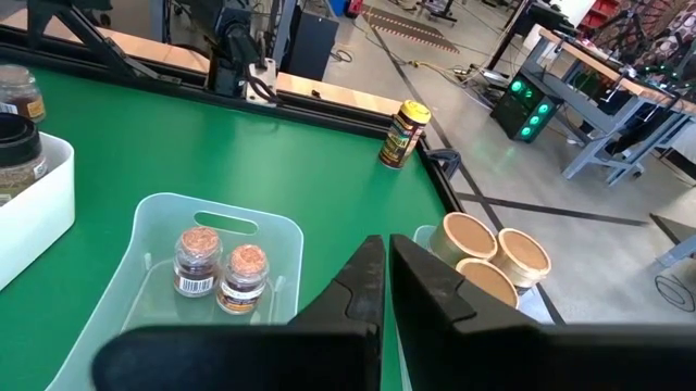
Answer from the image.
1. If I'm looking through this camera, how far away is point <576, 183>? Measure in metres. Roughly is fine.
2.98
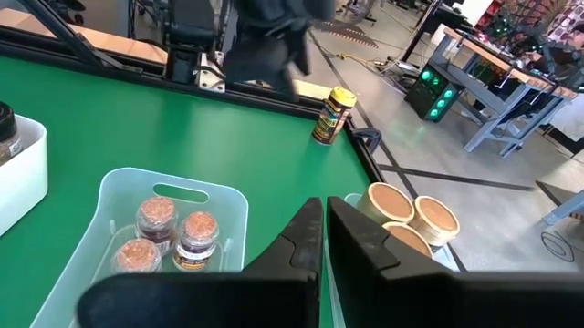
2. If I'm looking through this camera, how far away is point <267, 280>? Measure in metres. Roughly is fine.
0.03
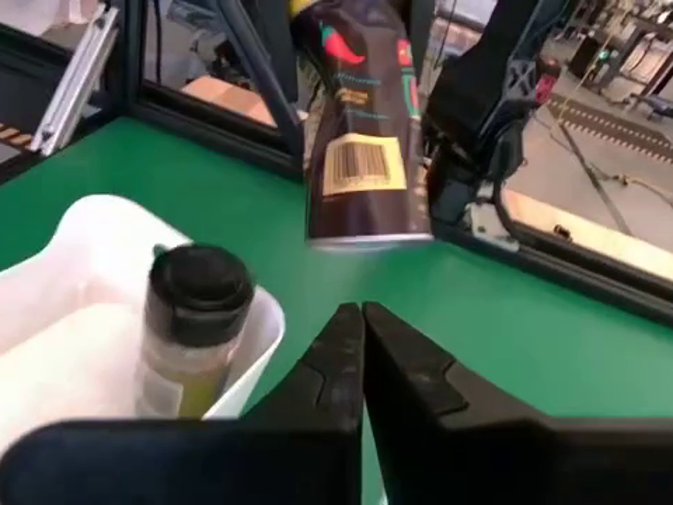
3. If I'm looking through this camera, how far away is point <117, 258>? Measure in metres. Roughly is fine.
0.27
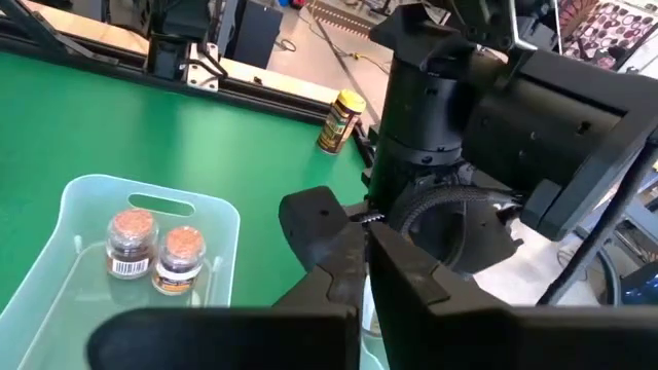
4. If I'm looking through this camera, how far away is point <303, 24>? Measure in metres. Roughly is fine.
4.13
